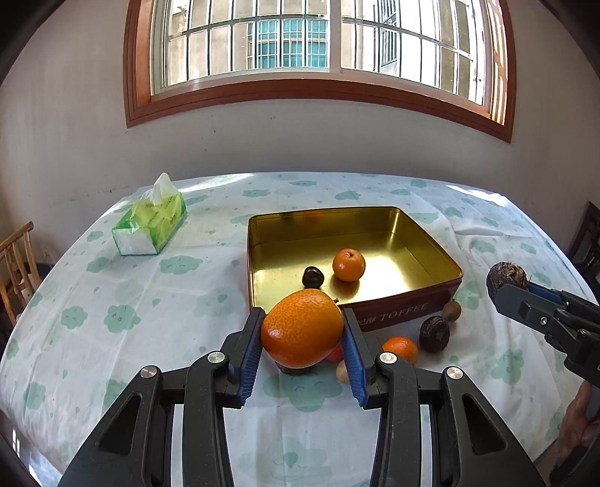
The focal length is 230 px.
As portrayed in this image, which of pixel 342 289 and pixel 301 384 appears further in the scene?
pixel 342 289

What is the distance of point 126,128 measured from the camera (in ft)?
1.910

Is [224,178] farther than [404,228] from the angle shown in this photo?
Yes

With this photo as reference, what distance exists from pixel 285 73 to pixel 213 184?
45.4 centimetres

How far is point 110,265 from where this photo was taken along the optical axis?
0.292 metres

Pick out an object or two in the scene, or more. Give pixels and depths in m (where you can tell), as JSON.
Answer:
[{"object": "gold toffee tin", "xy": [409, 300], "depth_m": 0.205}, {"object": "wooden chair", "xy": [17, 262]}, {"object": "small dark fruit", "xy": [313, 277], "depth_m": 0.261}, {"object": "green tissue pack", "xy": [152, 221], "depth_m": 0.309}, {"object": "cloud-patterned cloth", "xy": [131, 300], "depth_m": 0.241}]

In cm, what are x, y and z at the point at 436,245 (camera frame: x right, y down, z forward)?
(17.6, -1.1, 26.4)

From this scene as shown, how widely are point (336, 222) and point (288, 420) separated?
0.274 m

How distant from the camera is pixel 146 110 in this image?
0.551m

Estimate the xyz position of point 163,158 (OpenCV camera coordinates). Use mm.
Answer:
(-497, -346, 673)

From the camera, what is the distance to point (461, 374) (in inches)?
2.40

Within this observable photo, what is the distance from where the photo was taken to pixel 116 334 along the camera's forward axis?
0.642ft

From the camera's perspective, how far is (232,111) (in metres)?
0.602

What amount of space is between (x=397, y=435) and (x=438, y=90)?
1.011m

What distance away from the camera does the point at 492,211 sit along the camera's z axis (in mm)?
491

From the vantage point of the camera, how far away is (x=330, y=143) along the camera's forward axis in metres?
0.671

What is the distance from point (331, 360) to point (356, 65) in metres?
0.985

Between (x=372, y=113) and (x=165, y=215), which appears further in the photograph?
(x=372, y=113)
